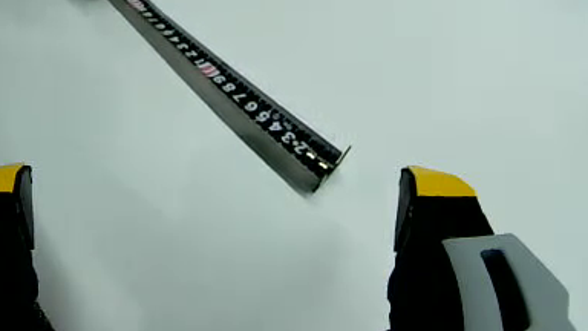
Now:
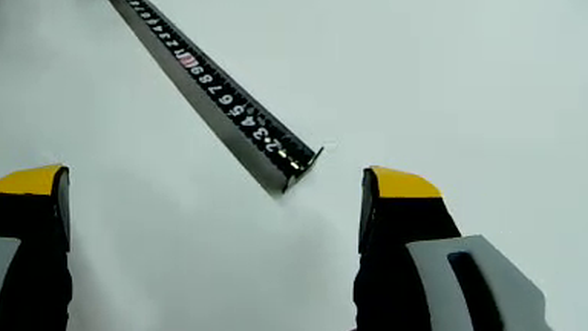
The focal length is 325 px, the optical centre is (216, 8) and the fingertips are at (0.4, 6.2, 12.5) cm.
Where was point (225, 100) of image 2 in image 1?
[251, 107]
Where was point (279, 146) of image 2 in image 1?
[307, 148]
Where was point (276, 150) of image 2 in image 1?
[304, 152]
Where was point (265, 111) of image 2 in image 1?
[291, 115]
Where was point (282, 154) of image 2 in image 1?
[310, 155]
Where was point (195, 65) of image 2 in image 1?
[216, 74]
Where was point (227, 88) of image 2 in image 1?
[251, 95]
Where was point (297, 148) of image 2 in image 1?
[324, 149]
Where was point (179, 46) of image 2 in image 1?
[199, 56]
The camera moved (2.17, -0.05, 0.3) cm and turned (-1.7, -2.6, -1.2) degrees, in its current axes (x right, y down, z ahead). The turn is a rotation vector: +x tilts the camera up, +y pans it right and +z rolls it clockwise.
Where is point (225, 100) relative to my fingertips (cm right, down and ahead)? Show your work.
Same point in image 1: (251, 107)
Lens distortion: small
Without the rotation = (251, 107) rotated by (1.7, 2.6, 1.2) degrees = (264, 98)
Shift in x = 264 − 225 = 39 px
Pixels from centre = 264 − 216 = 48 px
Depth = (focal length × move right − pixels from centre × move ahead) / shift = (325 × 2.17 − 48 × 0.3) / 39 = (705.25 − 14.4) / 39 = 690.85 / 39 = 17.7 cm
Right of the camera = (x − centre x) × depth / focal length = (225 − 216) × 17.7 / 325 = 0.5 cm
Down from the camera = (y − centre y) × depth / focal length = (100 − 8) × 17.7 / 325 = 5.0 cm
Offset = (right, down, depth) − fingertips = (0.5, 5.0, 17.7) − (0.4, 6.2, 12.5) = (0.1, -1.2, 5.2) cm
Between the fingers? no
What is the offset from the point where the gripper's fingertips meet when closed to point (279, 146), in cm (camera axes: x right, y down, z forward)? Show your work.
Same point in image 1: (307, 148)
Lens distortion: too large to triangulate
Depth by eye ≈ 15.7 cm
Right of the camera ≈ 3.3 cm
Down from the camera ≈ 7.2 cm
Offset = (right, down, depth) − fingertips = (3.3, 7.2, 15.7) − (0.4, 6.2, 12.5) = (2.9, 1.0, 3.2) cm
Between the fingers? no
